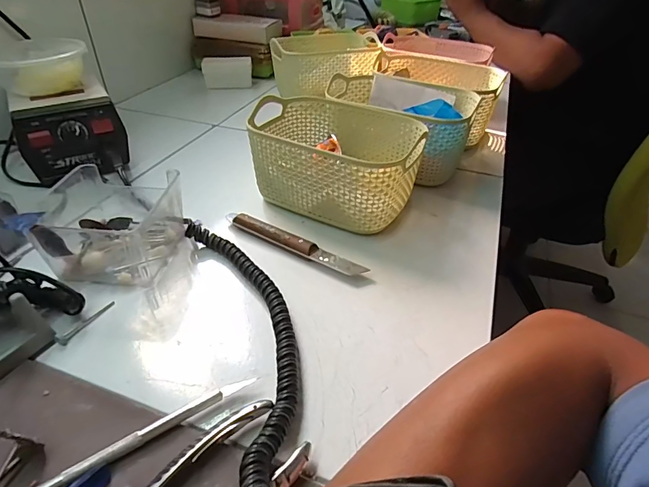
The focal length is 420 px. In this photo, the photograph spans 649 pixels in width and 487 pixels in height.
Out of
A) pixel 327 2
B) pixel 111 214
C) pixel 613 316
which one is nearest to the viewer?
pixel 111 214

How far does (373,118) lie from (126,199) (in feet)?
0.912

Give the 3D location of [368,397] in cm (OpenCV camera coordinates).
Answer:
(2.9, 10.0, 27.2)

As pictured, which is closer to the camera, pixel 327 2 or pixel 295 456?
pixel 295 456

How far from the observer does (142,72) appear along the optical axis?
2.316ft

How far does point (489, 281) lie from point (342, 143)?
224 millimetres

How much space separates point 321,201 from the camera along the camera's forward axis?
1.300ft

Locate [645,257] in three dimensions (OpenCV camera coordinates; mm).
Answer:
(1253, 54, 1628)

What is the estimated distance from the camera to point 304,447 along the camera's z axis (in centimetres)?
23.5

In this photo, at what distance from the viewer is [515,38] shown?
0.837m

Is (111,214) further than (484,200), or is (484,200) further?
(484,200)

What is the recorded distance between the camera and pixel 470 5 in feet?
3.055

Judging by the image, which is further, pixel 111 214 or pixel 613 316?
pixel 613 316

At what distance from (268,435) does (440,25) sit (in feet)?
3.993

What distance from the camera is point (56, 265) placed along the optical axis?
1.138ft

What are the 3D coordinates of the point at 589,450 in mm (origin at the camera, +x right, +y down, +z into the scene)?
(134, 105, 212)

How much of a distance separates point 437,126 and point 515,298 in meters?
1.106

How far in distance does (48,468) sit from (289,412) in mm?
133

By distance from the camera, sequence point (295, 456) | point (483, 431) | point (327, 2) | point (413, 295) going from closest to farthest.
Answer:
point (483, 431) → point (295, 456) → point (413, 295) → point (327, 2)

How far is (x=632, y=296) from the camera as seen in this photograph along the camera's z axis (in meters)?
1.562

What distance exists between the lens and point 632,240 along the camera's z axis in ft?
3.343

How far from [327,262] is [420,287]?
0.267 feet

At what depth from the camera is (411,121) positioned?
424mm
